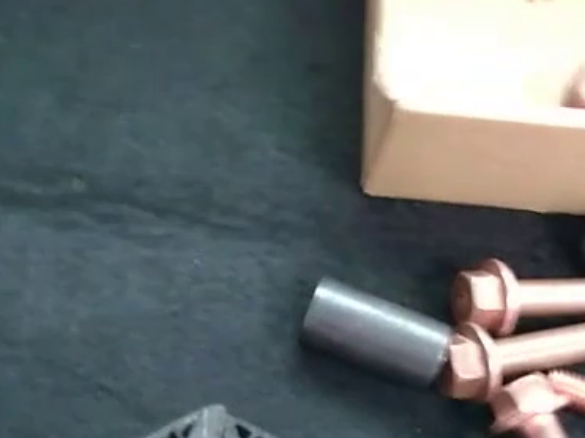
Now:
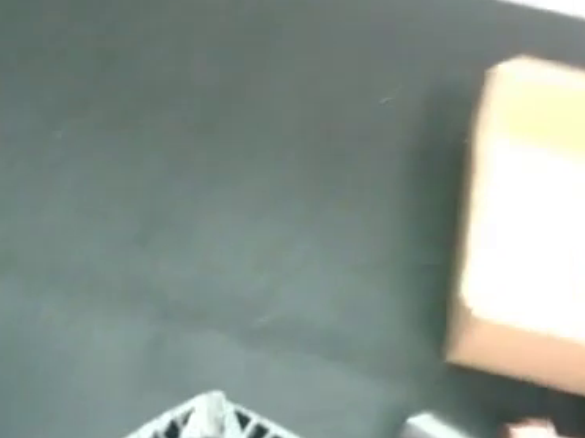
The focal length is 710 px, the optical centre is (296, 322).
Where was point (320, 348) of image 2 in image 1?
[173, 209]
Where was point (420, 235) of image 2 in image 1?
[298, 16]
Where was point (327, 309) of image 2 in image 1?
[175, 149]
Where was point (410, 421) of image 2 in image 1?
[319, 295]
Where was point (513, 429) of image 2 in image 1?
[471, 280]
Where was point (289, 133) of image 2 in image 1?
out of view
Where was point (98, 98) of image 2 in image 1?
out of view
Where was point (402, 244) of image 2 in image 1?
[274, 34]
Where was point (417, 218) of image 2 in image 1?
out of view
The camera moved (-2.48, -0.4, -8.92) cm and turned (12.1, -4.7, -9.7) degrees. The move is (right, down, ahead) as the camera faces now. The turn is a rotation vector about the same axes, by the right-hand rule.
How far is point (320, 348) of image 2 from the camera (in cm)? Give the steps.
Match in image 1: (173, 209)
Lens distortion: small
Without the rotation = (173, 209) rotated by (-12.1, 4.7, 9.7) degrees = (241, 346)
Parallax in x = 241 - 320 = -79 px
Pixels from centre = 241 - 296 = -55 px
Depth = (focal length · move right - pixels from centre · move ahead) / parallax = (710 · (-2.48) - (-55) · (-8.92)) / (-79) = (-1760.8 - 490.6) / (-79) = -2251.4 / (-79) = 28.5 cm
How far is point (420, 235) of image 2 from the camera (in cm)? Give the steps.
Match in image 1: (298, 16)
Lens distortion: small
Without the rotation = (298, 16) rotated by (-12.1, 4.7, 9.7) degrees = (391, 188)
Parallax in y = 188 - 235 = -47 px
Pixels from centre = 188 - 322 = -134 px
Depth = (focal length · move down - pixels from centre · move ahead) / parallax = (710 · (-0.4) - (-134) · (-8.92)) / (-47) = (-284 - 1195.28) / (-47) = -1479.28 / (-47) = 31.5 cm
